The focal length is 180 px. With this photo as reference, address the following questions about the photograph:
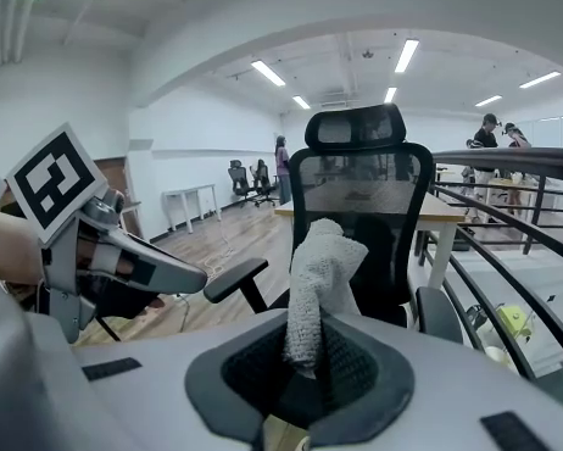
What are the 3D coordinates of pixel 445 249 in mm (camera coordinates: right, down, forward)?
(651, 104, 565)

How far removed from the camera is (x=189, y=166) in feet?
11.115

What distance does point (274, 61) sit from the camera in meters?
3.142

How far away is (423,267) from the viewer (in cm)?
122.6

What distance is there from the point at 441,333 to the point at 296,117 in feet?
21.929

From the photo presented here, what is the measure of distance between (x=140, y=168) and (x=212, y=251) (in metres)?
1.810

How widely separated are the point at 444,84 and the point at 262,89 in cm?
491.4

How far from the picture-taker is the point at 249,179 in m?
4.766

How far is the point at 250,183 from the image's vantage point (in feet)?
15.642

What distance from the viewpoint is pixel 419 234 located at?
4.307 feet

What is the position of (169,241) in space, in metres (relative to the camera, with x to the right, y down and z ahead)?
(-1.766, 0.267, 2.752)

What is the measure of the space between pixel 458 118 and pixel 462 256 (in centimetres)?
556.6

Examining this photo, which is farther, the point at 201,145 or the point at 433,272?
the point at 201,145

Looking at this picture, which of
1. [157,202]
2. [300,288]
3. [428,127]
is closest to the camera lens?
[300,288]

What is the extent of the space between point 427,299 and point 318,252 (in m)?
0.414

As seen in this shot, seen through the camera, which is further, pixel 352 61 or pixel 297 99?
pixel 297 99

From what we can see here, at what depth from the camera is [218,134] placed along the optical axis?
12.709 feet

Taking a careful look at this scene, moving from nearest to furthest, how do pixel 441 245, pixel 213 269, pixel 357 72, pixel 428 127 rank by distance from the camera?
pixel 441 245 → pixel 213 269 → pixel 357 72 → pixel 428 127

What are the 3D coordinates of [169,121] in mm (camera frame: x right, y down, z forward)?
(-2003, -1778, 2769)

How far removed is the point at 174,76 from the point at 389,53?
387.1 cm

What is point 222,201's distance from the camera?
434.8 cm

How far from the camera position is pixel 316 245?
12.3 centimetres

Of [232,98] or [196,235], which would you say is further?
[232,98]
